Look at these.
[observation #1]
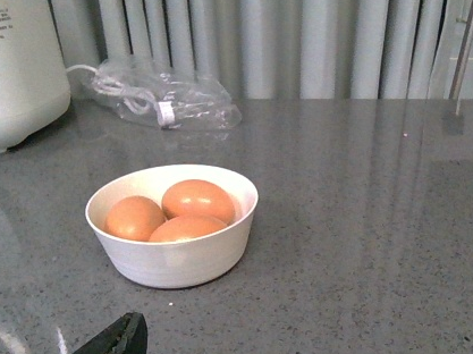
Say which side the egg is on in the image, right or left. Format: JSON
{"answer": "left"}
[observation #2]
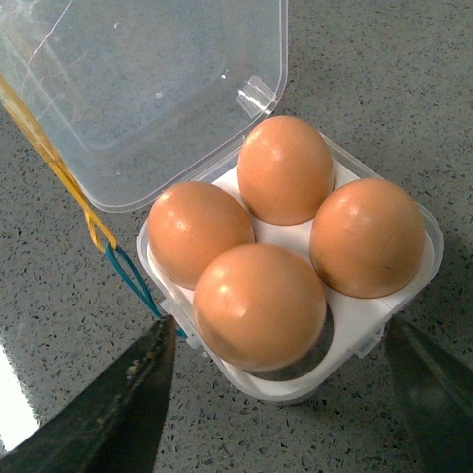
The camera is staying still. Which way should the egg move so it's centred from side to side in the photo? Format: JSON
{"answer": "left"}
